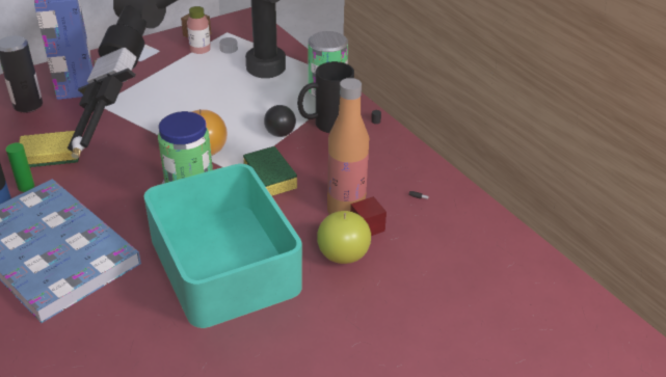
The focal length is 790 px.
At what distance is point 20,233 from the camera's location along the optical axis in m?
1.16

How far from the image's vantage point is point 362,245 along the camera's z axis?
1121mm

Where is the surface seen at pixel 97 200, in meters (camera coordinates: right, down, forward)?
(-0.375, 0.020, 1.257)

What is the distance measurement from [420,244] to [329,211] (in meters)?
0.15

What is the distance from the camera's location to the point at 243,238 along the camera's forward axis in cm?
119.1

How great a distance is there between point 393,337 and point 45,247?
0.51 meters

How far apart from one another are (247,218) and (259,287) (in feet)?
0.63

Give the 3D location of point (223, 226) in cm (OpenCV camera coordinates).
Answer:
(-16.7, 5.9, 121.0)

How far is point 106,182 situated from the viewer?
50.92 inches

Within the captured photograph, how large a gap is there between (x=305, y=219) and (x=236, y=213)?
0.359 feet

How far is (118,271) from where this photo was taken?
1.13m

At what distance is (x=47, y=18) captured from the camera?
1377 millimetres

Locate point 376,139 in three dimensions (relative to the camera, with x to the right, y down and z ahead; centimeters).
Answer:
(7.7, -8.6, 139.9)

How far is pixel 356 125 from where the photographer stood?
1.13 metres

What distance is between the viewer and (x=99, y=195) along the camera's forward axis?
4.156 ft

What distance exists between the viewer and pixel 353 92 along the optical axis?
1099 millimetres

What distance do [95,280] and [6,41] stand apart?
1.742 feet
